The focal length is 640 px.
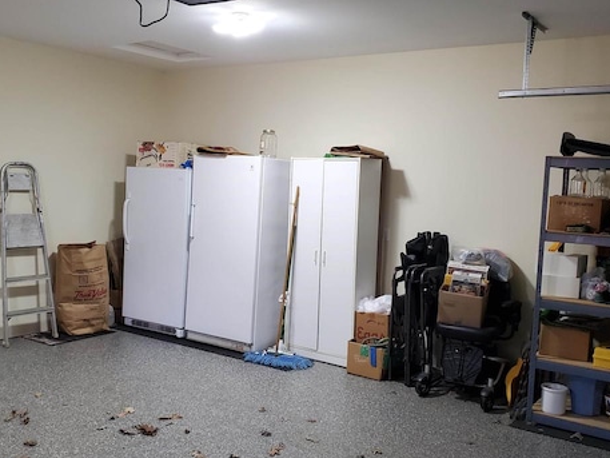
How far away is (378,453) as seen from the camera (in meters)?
3.59

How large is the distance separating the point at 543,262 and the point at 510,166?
40.4 inches

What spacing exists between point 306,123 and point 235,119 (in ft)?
2.89

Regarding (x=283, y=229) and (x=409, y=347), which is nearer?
(x=409, y=347)

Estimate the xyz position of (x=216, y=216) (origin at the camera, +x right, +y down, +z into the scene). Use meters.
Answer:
(-0.79, -0.11, 5.74)

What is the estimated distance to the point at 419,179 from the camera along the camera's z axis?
5.41 meters

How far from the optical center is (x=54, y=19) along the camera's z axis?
15.8 ft

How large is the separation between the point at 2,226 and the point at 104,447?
285cm

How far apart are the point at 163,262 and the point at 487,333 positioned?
3.11 metres

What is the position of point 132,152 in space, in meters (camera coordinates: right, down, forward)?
(-1.83, -0.80, 6.80)

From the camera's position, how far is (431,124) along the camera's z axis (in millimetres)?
5344

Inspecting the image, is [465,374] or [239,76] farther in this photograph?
[239,76]

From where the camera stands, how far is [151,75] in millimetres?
6979

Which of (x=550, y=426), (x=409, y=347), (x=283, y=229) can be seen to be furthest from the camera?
(x=283, y=229)

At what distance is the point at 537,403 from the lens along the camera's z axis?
4233mm

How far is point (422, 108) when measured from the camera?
5.38 metres

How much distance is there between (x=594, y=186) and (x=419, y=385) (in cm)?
189

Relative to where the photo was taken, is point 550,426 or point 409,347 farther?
point 409,347

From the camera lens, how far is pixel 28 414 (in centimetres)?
392

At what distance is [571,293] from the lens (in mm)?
4153

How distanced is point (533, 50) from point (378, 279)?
2.21 metres

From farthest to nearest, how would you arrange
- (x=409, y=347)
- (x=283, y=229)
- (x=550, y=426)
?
(x=283, y=229) > (x=409, y=347) > (x=550, y=426)

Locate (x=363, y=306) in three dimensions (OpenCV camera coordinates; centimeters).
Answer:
(48, 64, 524)
